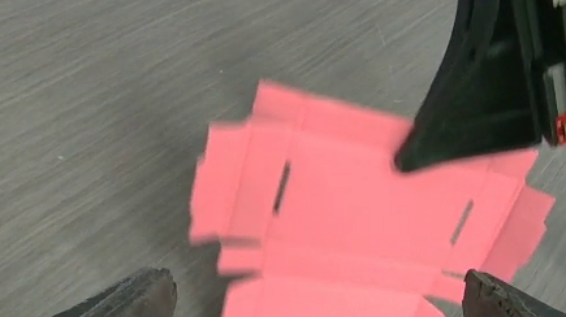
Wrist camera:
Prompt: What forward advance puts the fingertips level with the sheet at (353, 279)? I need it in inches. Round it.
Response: ~4in

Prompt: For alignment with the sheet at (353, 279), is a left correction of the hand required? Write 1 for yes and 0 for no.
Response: 0

